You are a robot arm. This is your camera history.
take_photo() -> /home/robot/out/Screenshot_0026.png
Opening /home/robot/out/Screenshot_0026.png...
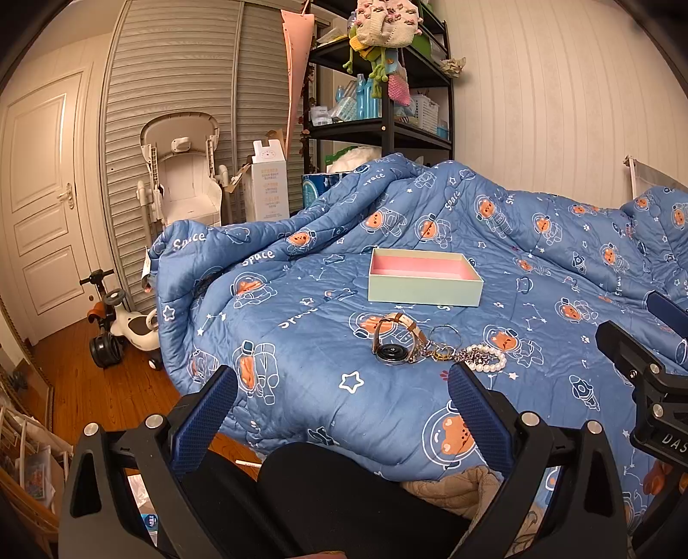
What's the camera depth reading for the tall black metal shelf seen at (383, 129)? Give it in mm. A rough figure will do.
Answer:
870
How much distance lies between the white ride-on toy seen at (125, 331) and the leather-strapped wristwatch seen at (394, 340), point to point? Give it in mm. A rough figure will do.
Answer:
1418
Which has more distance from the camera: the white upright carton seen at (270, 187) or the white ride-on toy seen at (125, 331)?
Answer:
white ride-on toy
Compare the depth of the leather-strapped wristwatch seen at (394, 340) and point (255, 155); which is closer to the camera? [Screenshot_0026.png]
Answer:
leather-strapped wristwatch seen at (394, 340)
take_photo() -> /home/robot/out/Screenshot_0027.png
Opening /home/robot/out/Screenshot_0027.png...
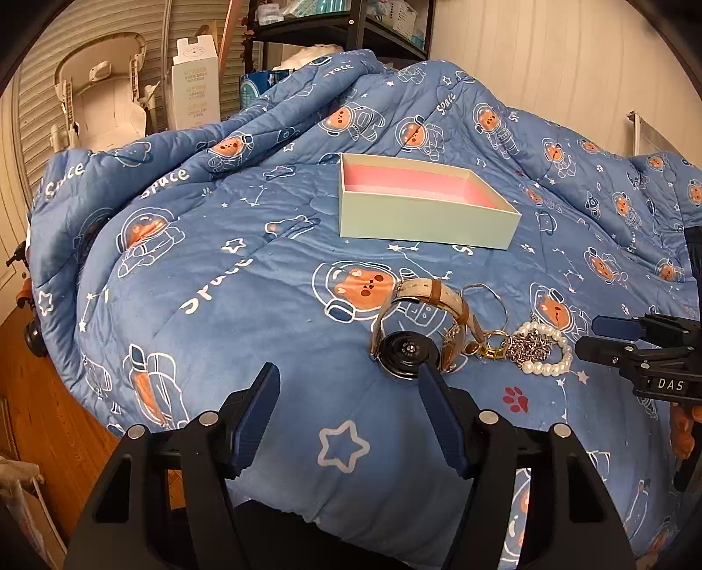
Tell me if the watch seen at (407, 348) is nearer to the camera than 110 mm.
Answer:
nope
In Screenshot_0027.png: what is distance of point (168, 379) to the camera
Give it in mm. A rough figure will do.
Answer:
135
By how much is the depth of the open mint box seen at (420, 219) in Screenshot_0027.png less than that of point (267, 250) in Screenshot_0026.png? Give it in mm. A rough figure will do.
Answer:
305
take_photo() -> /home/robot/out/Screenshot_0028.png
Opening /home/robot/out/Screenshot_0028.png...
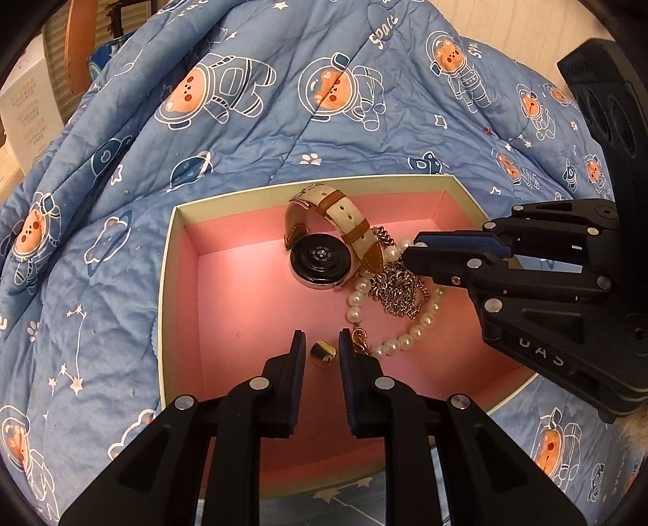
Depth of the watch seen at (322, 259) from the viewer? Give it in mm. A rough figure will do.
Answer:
158
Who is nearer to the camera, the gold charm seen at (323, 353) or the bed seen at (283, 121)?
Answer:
gold charm
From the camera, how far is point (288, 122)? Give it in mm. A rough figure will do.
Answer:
212
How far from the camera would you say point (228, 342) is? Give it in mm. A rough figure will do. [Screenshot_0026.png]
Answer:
369
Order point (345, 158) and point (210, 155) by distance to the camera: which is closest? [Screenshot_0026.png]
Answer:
point (345, 158)
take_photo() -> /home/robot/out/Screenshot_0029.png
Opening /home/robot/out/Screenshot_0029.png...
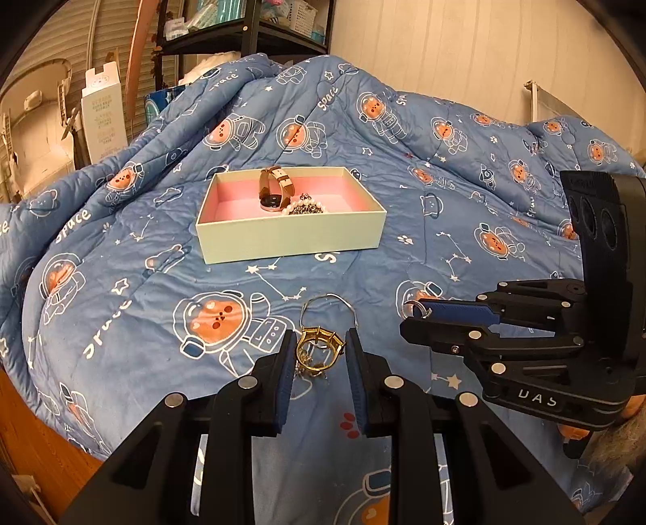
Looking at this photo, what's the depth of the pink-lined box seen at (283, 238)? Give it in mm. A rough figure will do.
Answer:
247
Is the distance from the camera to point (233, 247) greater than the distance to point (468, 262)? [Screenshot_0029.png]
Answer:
nope
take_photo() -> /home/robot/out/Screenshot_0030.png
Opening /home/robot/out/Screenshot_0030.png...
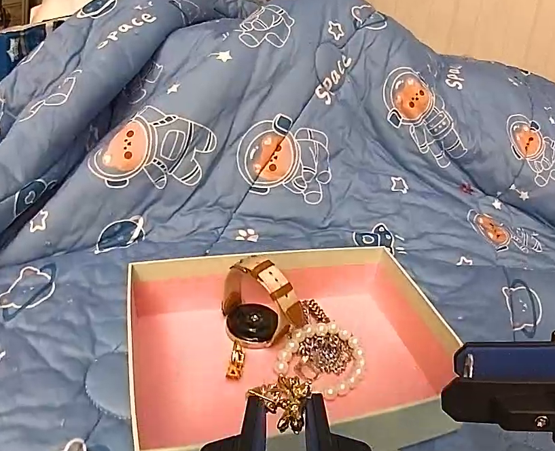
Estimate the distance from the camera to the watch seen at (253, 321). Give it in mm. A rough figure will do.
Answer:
291
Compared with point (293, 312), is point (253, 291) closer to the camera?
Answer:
nope
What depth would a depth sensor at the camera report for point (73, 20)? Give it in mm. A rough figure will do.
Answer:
418
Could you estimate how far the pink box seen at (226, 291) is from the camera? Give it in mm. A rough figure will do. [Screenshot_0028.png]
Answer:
150
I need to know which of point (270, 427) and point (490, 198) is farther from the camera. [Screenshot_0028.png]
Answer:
point (490, 198)
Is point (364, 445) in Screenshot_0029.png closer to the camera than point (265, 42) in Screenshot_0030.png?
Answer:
yep
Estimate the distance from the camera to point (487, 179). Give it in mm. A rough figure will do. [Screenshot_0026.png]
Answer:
673
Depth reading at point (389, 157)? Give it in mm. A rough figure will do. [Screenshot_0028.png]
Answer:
246
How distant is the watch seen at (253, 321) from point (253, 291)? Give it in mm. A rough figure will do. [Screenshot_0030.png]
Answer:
28
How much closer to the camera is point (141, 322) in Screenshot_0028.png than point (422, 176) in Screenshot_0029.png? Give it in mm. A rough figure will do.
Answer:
365
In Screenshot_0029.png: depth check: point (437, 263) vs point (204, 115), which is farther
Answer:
point (204, 115)
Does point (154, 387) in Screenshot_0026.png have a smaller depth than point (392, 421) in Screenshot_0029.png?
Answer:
nope
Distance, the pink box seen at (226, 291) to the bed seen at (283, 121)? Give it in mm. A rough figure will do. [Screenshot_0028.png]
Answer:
173
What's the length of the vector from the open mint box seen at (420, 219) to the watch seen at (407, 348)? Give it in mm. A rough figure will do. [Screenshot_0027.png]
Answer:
142
